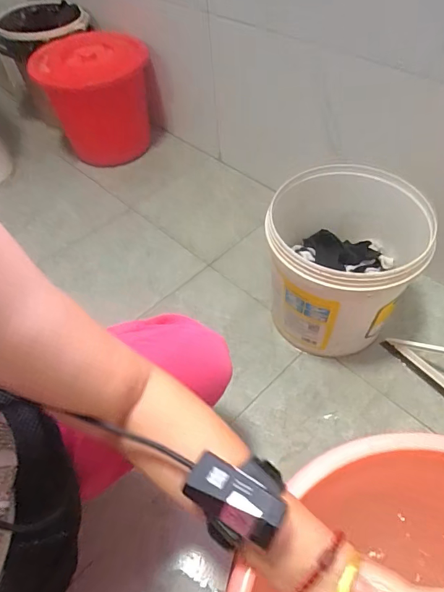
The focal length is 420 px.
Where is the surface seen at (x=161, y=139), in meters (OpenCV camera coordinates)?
(-0.191, -0.491, 1.313)

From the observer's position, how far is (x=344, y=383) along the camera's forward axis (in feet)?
2.533

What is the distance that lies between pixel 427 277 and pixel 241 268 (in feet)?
1.298

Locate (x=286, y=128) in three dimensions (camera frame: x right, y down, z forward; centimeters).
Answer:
(16.0, -41.7, 104.7)

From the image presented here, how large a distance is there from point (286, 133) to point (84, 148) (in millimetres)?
597

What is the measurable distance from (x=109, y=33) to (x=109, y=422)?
4.212 ft

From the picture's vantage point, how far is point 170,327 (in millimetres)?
498

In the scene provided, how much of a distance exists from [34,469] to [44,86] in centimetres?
102.0

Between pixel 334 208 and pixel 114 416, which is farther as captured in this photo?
pixel 334 208

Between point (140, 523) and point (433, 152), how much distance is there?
2.673ft

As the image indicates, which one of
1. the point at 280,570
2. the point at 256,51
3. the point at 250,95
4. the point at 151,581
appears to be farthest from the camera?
the point at 250,95

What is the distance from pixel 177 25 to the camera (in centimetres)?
106.0

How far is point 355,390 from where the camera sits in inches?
30.01

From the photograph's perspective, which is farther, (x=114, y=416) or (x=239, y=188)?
(x=239, y=188)

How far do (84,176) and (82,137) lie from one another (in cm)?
12.9

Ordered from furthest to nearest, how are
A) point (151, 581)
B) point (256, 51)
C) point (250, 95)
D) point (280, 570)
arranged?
point (250, 95), point (256, 51), point (151, 581), point (280, 570)

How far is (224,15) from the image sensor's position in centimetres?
90.8

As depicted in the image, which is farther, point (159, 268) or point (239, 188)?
point (239, 188)

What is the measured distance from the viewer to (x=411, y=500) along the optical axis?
46.1cm

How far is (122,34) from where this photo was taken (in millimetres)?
1183

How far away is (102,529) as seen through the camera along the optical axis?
0.619m

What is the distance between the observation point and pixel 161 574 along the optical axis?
0.592 meters

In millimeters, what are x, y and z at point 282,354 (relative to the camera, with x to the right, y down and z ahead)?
(118, 115, 814)
